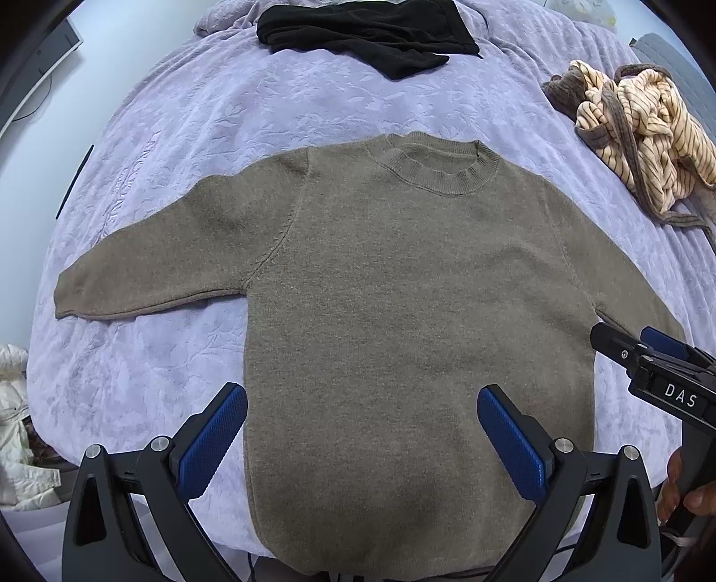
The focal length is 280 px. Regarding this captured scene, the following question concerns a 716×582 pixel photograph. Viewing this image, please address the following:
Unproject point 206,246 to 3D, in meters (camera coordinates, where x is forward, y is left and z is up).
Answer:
(0.284, 0.179, 0.069)

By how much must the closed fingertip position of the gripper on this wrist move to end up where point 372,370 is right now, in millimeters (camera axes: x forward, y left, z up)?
(130, -13, -29)

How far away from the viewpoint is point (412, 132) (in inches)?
12.47

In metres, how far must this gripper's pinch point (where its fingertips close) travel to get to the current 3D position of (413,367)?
0.144

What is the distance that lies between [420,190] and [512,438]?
0.972ft

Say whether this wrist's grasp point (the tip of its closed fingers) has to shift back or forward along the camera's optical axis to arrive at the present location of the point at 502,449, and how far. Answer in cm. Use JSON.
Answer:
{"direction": "back", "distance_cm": 5.0}

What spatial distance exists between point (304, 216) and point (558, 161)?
433 millimetres

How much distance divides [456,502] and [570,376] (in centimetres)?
19.9

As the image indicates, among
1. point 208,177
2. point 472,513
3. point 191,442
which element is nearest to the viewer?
point 191,442

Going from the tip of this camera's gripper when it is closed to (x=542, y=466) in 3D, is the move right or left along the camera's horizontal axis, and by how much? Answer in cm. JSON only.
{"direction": "right", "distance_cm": 5.2}

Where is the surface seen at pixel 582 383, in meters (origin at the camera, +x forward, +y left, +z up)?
(0.251, -0.280, -0.098)

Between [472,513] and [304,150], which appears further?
[304,150]

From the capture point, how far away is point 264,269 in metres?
0.277

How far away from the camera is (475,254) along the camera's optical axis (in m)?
0.295

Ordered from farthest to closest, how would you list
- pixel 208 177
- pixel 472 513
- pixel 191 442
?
pixel 208 177 > pixel 472 513 > pixel 191 442

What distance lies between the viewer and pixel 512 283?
0.287 meters

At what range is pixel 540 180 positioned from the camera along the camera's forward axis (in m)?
0.315

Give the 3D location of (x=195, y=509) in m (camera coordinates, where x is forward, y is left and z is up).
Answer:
(0.219, 0.195, -0.245)

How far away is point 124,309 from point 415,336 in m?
0.369

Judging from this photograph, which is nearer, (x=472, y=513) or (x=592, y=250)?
(x=472, y=513)

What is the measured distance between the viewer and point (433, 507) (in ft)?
0.708

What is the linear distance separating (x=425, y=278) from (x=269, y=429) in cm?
22.0

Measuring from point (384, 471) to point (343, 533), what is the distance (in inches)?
3.26

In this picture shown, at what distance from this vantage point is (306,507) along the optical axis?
215 mm

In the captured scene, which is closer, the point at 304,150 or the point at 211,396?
the point at 211,396

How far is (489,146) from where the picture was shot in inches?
13.06

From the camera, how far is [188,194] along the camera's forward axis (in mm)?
278
